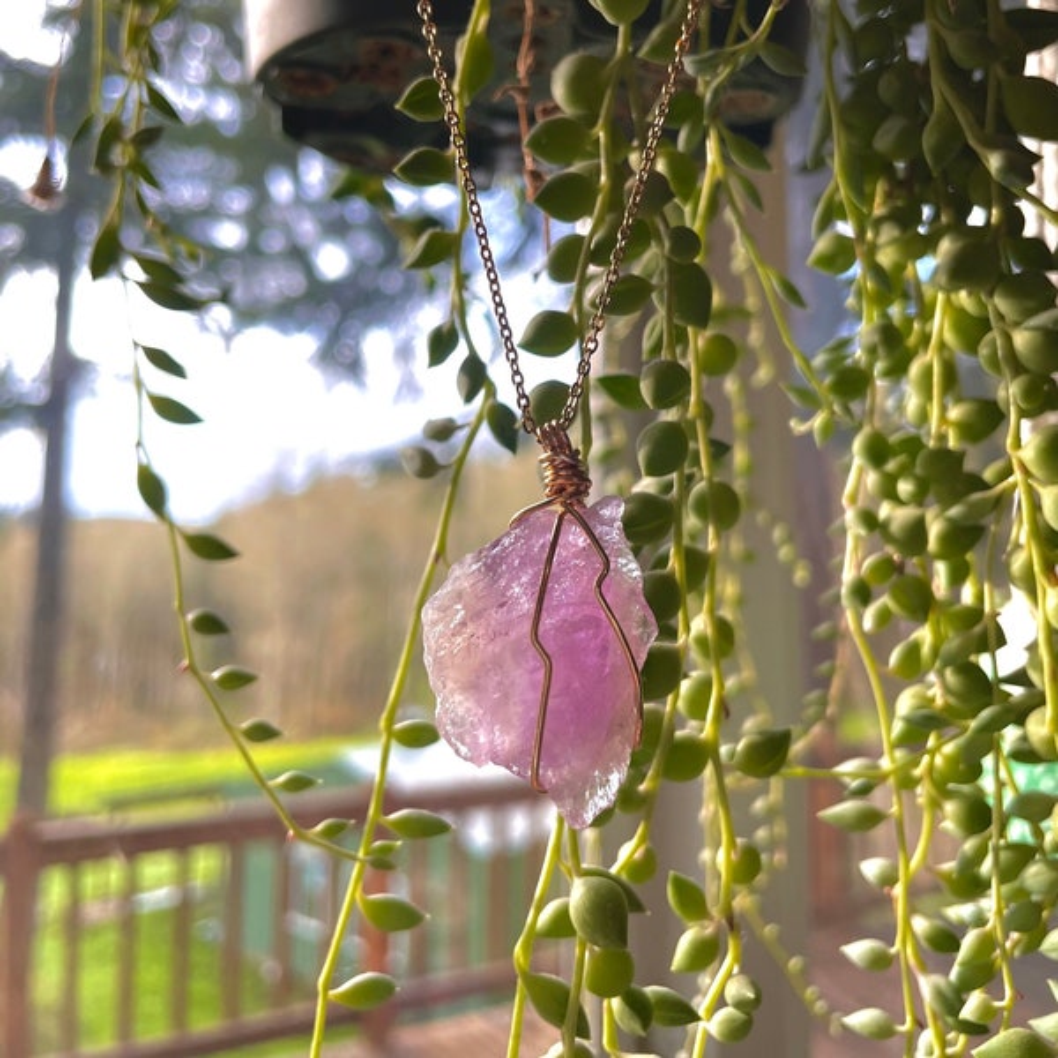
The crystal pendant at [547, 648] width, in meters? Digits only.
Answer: 0.032
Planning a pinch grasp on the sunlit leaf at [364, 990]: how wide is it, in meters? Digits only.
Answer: 0.005
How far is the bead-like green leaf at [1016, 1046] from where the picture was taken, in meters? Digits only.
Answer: 0.237
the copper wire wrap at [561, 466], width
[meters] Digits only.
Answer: 0.006
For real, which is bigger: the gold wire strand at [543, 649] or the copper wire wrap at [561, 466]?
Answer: gold wire strand
